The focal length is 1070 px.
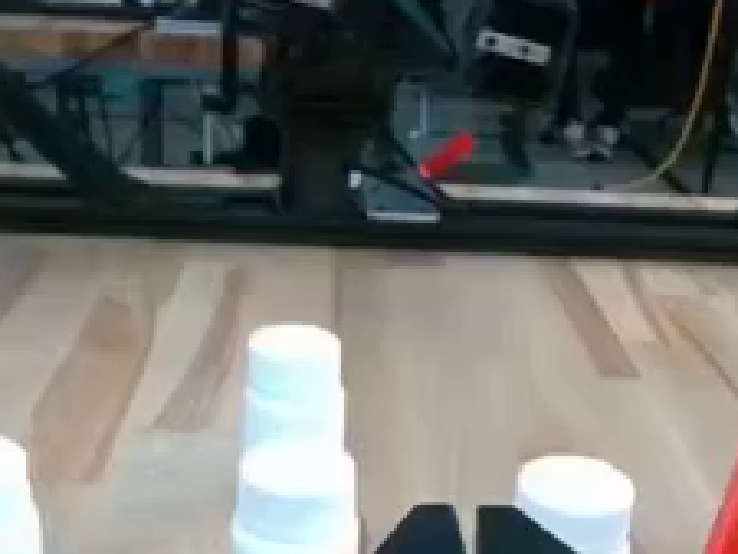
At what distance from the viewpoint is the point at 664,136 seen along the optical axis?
4.57 m

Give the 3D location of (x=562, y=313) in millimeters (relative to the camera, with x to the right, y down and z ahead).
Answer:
(119, 23, 657)

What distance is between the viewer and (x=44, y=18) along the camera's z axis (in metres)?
1.79

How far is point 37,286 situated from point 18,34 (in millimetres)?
1200

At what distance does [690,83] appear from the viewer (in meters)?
4.50

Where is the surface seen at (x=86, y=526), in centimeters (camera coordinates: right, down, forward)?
(-11.0, 9.7, 41.1)

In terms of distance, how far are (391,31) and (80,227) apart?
312mm

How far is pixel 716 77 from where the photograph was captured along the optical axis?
4400 mm

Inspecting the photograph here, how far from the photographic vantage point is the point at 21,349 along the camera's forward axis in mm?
567

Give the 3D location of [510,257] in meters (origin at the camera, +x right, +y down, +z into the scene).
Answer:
(0.100, -0.013, 0.758)

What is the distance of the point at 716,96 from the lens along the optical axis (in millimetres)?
4437

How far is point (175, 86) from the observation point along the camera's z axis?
1.84m

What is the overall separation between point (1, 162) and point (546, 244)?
449 mm

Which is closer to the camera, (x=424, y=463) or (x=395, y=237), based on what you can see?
(x=424, y=463)

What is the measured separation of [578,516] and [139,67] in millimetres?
1544

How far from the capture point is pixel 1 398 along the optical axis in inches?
20.15

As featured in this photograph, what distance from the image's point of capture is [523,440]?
19.47 inches

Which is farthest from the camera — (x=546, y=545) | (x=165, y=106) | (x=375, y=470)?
(x=165, y=106)

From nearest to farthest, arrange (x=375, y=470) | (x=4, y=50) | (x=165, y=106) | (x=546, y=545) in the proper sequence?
(x=546, y=545)
(x=375, y=470)
(x=4, y=50)
(x=165, y=106)

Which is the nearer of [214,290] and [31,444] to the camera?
[31,444]

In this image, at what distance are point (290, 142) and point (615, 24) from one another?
3.98 meters

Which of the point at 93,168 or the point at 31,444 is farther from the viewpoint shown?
the point at 93,168

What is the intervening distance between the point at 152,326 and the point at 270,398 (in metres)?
0.22
